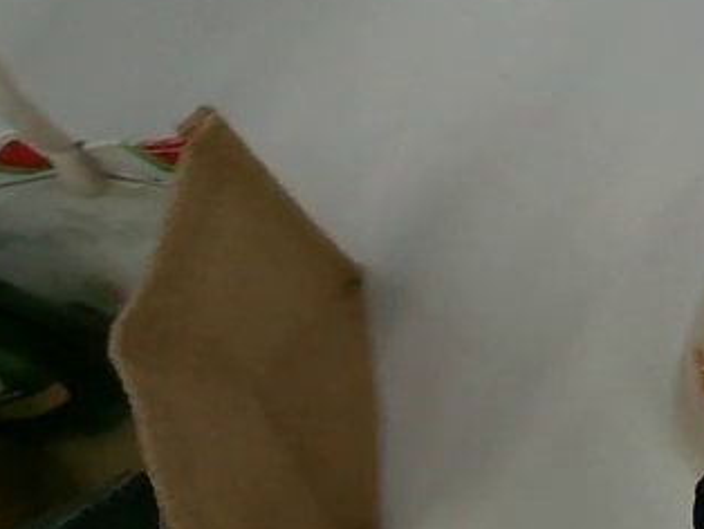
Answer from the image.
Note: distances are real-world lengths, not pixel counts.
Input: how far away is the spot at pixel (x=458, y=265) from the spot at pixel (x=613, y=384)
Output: Just about 8.5 cm.
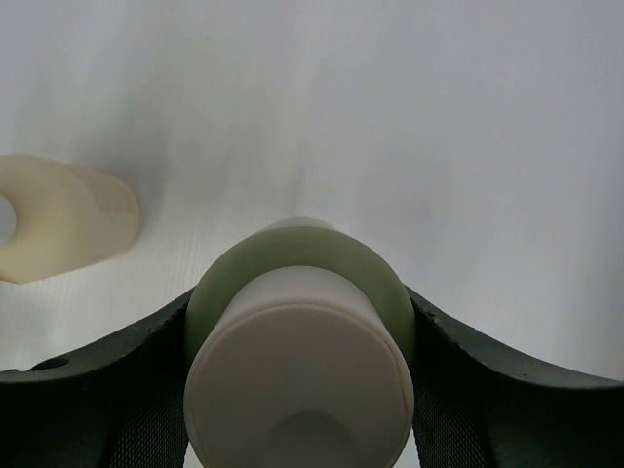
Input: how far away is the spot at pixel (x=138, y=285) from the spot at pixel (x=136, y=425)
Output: Just about 28.4 cm.
